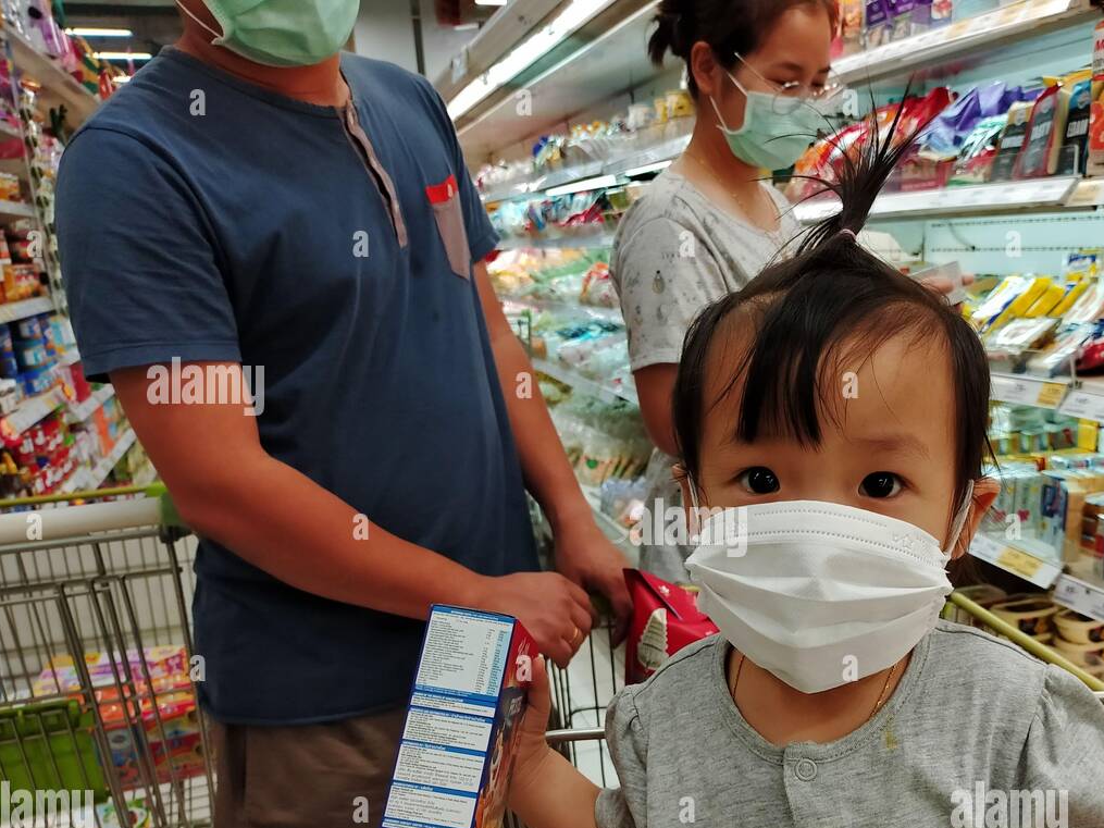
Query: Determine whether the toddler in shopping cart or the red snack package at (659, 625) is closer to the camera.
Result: The toddler in shopping cart
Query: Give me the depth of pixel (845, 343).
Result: 70.0 centimetres
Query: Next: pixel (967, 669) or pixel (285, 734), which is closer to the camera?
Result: Pixel (967, 669)
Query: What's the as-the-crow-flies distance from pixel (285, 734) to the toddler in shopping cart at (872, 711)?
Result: 45.7 centimetres
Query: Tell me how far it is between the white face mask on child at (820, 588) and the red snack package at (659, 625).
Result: 26.6 centimetres
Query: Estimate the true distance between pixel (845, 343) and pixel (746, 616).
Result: 15.8 centimetres
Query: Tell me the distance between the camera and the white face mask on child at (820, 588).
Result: 68.4 centimetres
